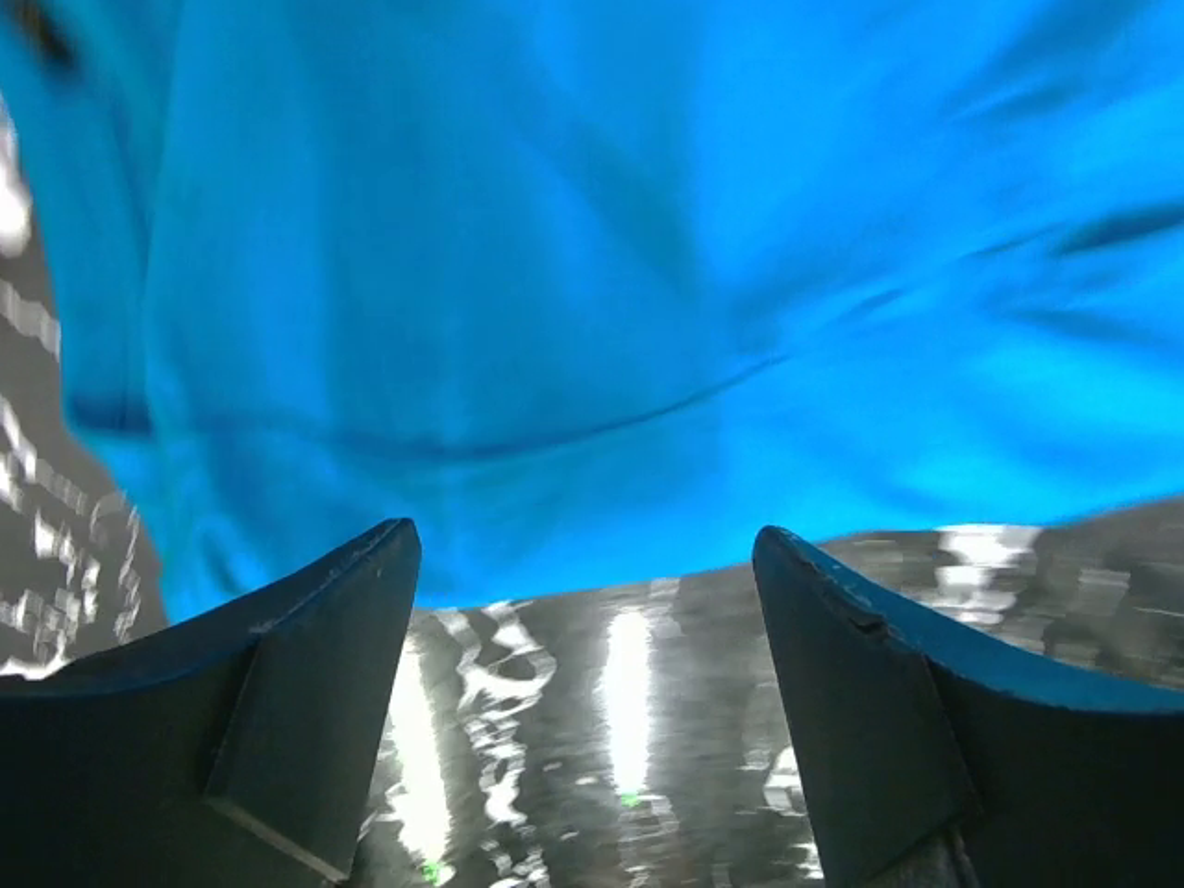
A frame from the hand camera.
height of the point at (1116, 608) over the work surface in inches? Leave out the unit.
0.0
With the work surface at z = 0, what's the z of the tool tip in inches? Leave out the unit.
2.1
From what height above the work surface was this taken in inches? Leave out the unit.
6.9
